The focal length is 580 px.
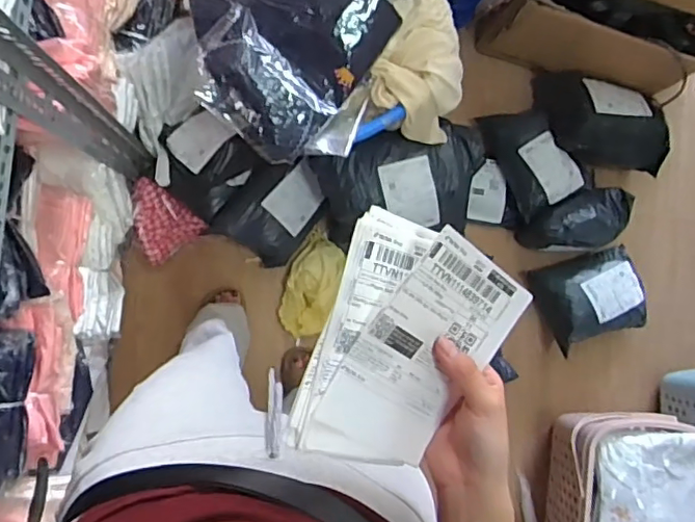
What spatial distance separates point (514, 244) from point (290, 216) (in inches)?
21.63

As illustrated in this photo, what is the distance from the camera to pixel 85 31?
3.405 ft

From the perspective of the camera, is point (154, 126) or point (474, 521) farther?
point (154, 126)

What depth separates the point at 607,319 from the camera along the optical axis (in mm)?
1287

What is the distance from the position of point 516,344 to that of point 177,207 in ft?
2.722

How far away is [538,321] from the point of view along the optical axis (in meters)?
1.347

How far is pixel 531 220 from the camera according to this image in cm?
131.5

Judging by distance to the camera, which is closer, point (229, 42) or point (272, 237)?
point (229, 42)

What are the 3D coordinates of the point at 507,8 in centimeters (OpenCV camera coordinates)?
(33.6, -52.9, 120.8)

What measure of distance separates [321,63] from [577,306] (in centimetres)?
76.8

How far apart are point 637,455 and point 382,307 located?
3.219 feet

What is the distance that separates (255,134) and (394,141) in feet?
0.986

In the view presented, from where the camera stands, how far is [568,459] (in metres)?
1.204

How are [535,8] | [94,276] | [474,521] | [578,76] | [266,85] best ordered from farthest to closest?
[578,76], [535,8], [94,276], [266,85], [474,521]

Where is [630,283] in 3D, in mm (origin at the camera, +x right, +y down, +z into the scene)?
(663, 53, 1332)

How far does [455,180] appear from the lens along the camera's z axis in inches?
44.94

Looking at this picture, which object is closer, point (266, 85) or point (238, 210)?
point (266, 85)

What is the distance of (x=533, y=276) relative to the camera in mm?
1320

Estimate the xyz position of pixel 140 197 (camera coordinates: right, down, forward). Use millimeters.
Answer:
(-419, -130, 1215)

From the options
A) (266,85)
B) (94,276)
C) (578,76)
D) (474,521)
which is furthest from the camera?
(578,76)

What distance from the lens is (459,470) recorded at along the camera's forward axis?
0.402m

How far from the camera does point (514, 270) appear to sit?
56.07 inches

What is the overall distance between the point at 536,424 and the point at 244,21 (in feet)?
3.431
